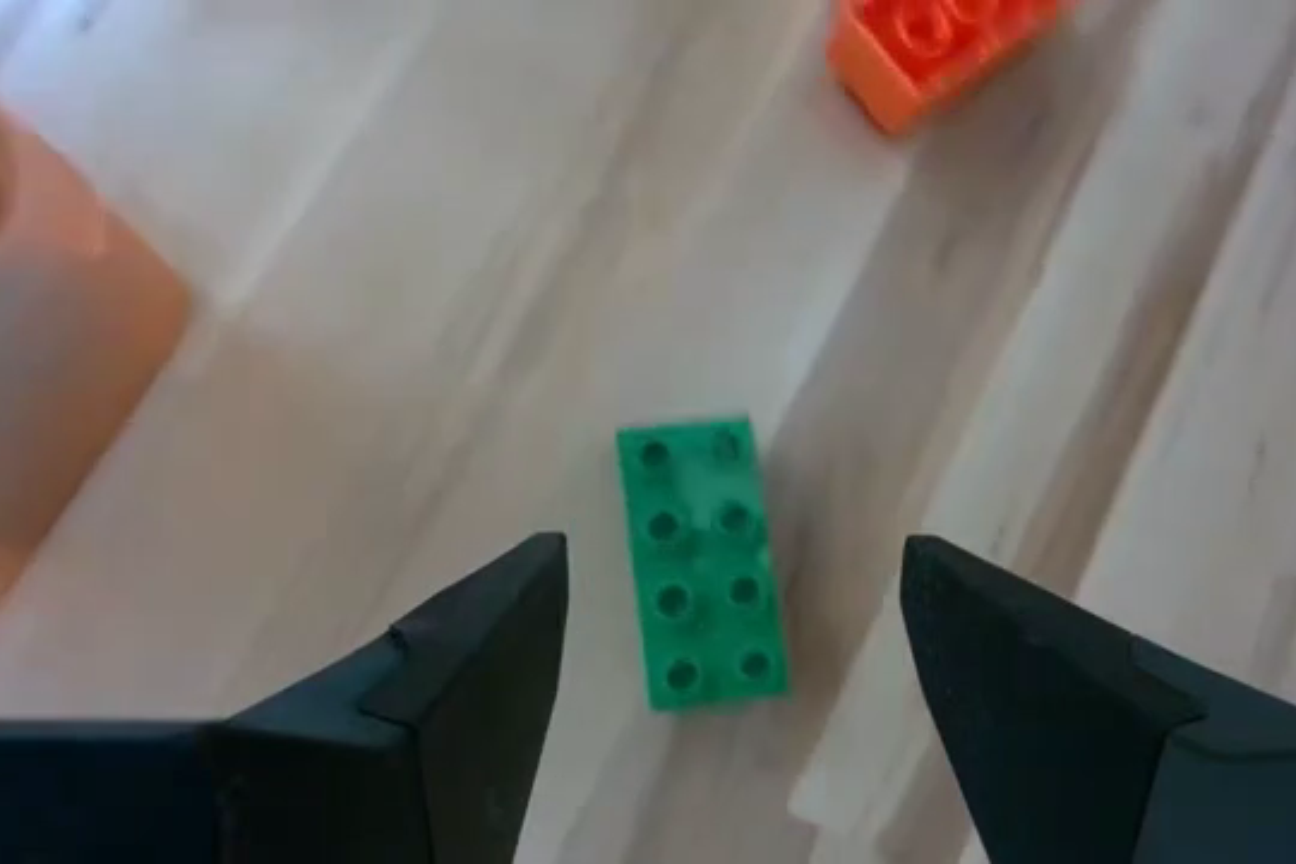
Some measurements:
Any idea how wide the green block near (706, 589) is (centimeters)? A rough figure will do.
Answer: 3cm
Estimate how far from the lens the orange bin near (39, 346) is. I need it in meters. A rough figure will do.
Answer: 0.15m
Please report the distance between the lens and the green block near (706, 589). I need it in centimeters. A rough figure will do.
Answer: 17cm
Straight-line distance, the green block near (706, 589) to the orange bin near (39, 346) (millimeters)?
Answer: 140mm
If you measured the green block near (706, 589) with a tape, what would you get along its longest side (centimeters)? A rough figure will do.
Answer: 6cm
